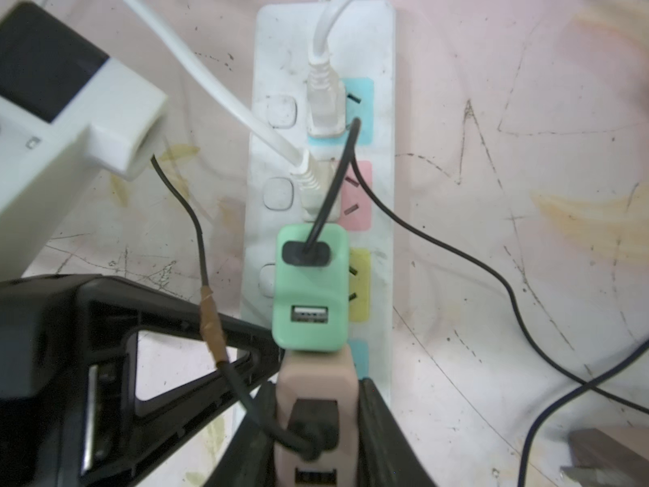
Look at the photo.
Input: Need depth of the boxy mint-green adapter @ (309,295) from the camera. Give it in cm. Reply in plain English.
Output: It's roughly 8.7 centimeters from the lens.
Input: Please tell me the depth of the beige adapter @ (314,374) as seen from the camera. Give it in cm. Reply in plain English.
Output: 7.8 centimeters or so.
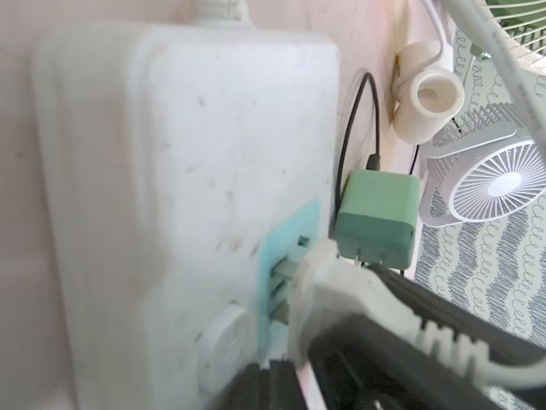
Input: Need depth of the round switch @ (226,350) from the camera. Give it in cm. Reply in plain English.
Output: It's roughly 8.2 centimeters from the lens.
Input: Please tell me the depth of the spot at pixel (224,395) as seen from the camera. Give it in cm. Reply in plain English.
Output: 8.7 centimeters or so.
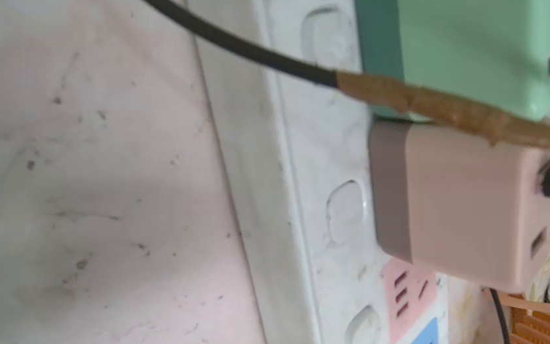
Input: Need depth of the spot at pixel (397,189) from the camera. Give it in cm. Reply in plain English.
Output: It's roughly 12.2 centimeters from the lens.
Input: Please tell me the depth of the spot at pixel (116,24) as seen from the camera. Give it in cm. Reply in plain English.
Output: 10.8 centimeters or so.
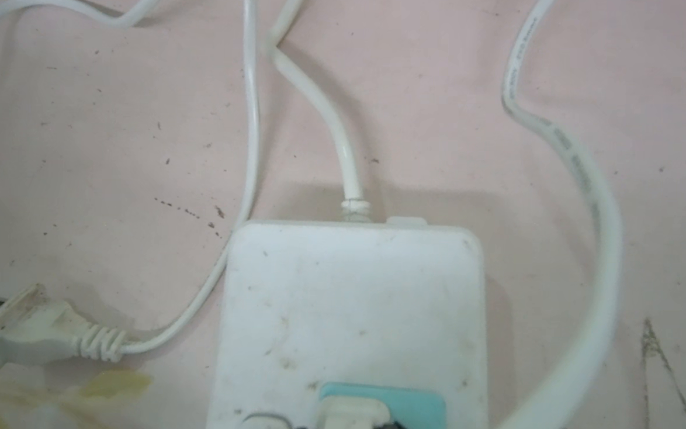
Input: Need depth of the spot at pixel (55,378) from the camera. Give it in cm. Reply in plain English.
Output: It's roughly 14.7 centimeters from the lens.
Input: Please tell me the depth of the spot at pixel (471,368) as seen from the camera. Give it in cm. Reply in plain English.
Output: 10.2 centimeters or so.
